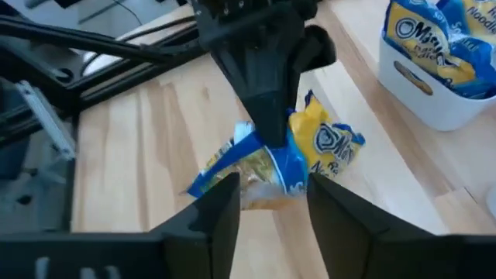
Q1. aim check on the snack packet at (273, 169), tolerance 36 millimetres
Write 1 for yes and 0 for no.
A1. 1

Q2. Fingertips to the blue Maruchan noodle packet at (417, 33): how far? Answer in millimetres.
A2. 238 millimetres

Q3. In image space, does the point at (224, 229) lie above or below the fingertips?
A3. below

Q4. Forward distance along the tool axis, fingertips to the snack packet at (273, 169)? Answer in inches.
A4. 1.6 inches

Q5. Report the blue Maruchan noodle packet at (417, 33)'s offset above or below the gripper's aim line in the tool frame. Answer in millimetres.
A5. up 69 millimetres

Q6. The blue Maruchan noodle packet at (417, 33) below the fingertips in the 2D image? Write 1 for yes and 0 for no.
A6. 0

